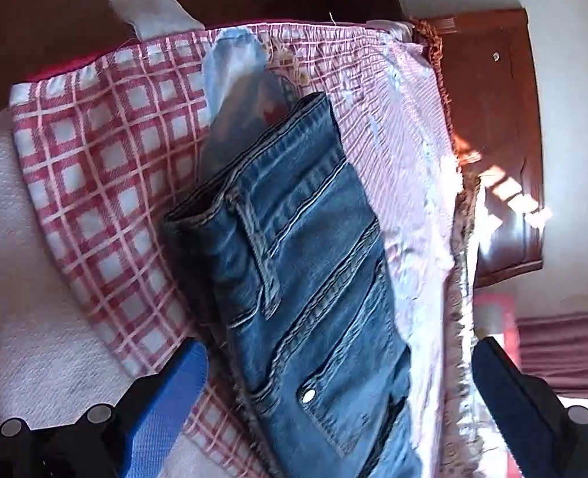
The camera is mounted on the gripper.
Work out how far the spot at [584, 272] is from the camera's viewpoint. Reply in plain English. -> The distance from the camera to the spot at [584, 272] is 198.4 cm.
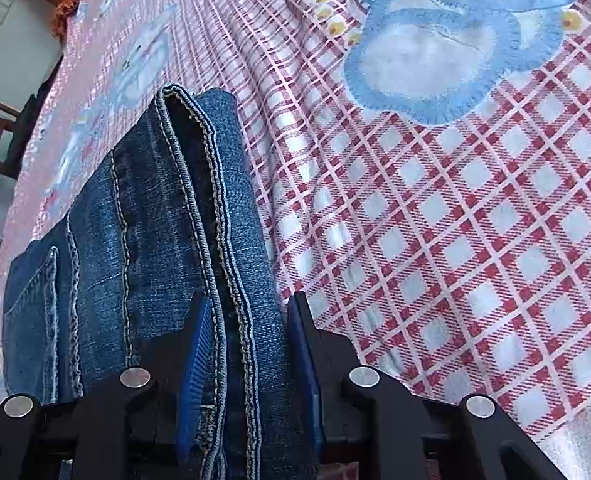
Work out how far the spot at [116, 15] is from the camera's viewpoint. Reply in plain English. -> The distance from the camera to the spot at [116, 15] is 56.1 cm.
